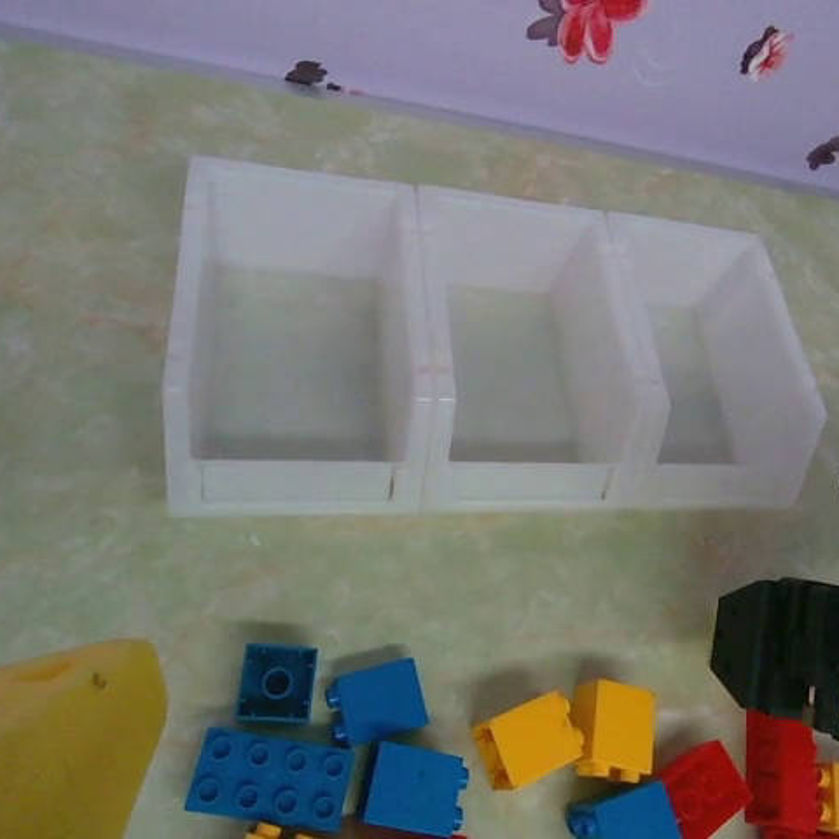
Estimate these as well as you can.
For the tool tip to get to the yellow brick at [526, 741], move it 0.011 metres right, 0.215 metres down and 0.137 metres forward.
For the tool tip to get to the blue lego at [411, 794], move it 0.039 metres left, 0.212 metres down and 0.108 metres forward.
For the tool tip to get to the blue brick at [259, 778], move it 0.103 metres left, 0.203 metres down and 0.108 metres forward.
